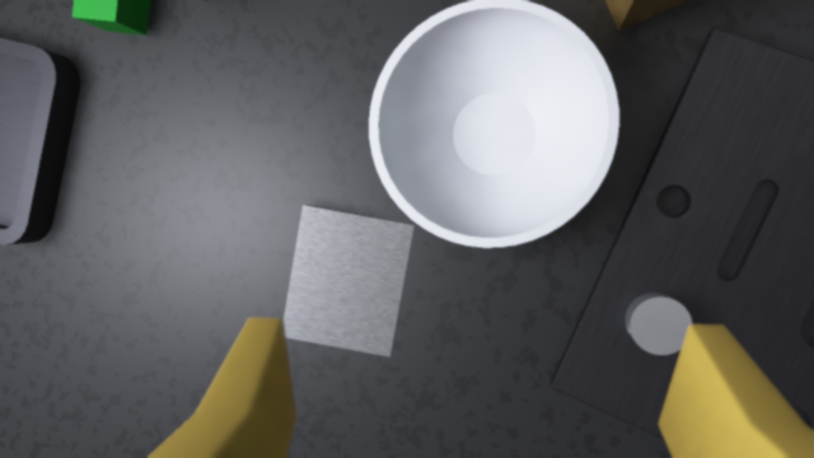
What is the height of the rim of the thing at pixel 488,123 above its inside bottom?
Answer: about 1.4 in
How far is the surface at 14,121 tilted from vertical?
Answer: about 90 deg
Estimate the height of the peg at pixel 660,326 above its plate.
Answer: about 0.5 in
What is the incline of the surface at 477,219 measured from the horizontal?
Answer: about 52 deg
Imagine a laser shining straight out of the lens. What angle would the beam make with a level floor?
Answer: about 78 deg
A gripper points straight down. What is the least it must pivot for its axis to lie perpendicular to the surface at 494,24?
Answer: about 64 deg
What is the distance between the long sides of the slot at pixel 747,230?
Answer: about 0.4 in
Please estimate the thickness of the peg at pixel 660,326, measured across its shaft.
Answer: about 1.0 in
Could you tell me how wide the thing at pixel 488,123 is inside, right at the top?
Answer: about 3.8 in
